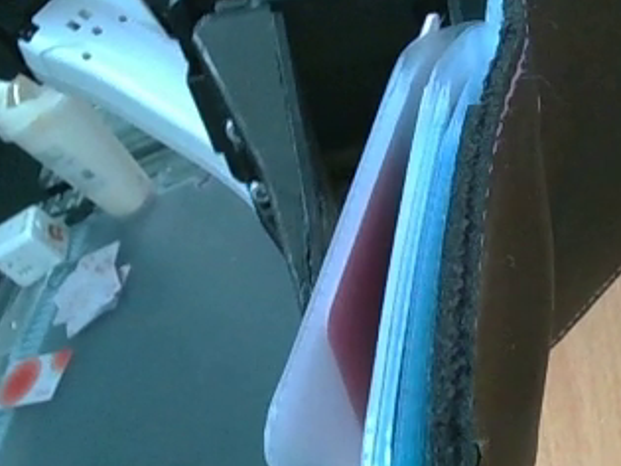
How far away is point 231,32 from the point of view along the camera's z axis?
0.182 meters

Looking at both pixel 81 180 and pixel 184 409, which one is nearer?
pixel 184 409

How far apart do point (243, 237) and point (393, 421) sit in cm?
66.7

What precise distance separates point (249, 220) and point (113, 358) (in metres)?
0.176

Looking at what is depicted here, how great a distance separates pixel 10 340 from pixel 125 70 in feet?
1.529

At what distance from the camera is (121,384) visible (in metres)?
0.696

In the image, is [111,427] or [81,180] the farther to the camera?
[81,180]

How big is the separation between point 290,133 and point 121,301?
2.114ft

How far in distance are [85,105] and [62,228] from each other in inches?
6.93

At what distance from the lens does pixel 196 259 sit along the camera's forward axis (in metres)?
0.756

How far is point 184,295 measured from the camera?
0.730 m

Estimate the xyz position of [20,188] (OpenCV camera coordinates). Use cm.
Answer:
(-116.6, -17.9, 330.8)

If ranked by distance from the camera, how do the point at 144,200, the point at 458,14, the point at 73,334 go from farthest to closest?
the point at 144,200 → the point at 73,334 → the point at 458,14

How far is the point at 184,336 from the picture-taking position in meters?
0.690

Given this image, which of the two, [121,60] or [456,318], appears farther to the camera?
[121,60]

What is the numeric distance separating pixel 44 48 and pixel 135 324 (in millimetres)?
321

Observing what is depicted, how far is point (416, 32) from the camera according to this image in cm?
19.4

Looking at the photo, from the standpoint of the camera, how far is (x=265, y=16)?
0.600 feet

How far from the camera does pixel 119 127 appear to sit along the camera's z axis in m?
0.957

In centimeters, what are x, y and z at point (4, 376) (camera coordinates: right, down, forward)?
(-30.1, 14.2, 80.7)

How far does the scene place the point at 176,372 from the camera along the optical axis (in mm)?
664

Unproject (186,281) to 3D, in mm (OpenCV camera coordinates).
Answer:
(-113, 45, 742)

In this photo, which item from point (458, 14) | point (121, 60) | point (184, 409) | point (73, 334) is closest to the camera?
point (458, 14)
